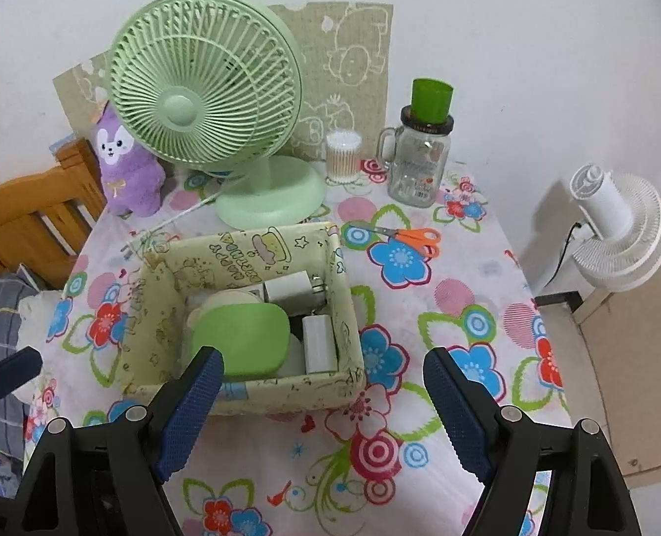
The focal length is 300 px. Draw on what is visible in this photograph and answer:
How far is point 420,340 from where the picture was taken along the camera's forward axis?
0.316 metres

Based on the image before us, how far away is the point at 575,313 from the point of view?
106.2 cm

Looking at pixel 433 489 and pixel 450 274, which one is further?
pixel 450 274

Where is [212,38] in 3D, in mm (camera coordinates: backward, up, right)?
(-176, 182, -92)

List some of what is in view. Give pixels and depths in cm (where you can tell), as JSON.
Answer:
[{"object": "green rounded case", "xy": [241, 338], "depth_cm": 25.6}, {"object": "white fan", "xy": [621, 224]}, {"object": "pale yellow cartoon-print fabric box", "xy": [275, 392], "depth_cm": 19.7}, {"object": "green desk fan", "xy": [206, 96], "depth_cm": 21.8}]

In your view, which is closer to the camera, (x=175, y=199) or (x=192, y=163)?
(x=192, y=163)

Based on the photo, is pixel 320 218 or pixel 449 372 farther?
pixel 320 218

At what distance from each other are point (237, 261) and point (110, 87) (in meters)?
0.250

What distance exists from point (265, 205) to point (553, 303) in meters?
1.364

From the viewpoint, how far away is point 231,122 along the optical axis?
0.803 feet

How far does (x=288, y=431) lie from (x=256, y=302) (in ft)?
0.436

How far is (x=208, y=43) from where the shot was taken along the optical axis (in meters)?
0.176

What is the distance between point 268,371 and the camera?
0.236m

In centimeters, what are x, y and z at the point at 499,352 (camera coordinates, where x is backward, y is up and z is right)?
(-30.2, -9.7, 19.5)

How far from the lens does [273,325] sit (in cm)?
26.5

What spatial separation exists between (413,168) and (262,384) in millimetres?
331

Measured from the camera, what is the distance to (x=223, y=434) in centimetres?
25.6

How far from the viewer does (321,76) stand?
408mm
